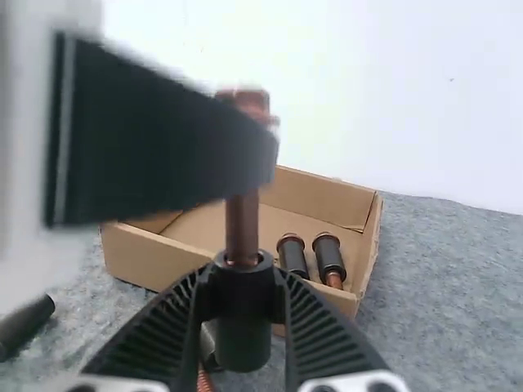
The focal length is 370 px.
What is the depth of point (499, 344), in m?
0.222
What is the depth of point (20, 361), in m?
0.178
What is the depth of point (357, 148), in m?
0.405
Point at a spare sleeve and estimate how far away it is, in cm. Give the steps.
Pixel: (24, 322)
Edge pixels: (11, 314), (32, 337)
Size in the image = sqrt((32 - 11)^2 + (337 - 314)^2) = 31 px
Actual size ≈ 1.6 cm
Distance = focal length * actual size / size in the image = 370 * 1.6 / 31 = 19.1 cm
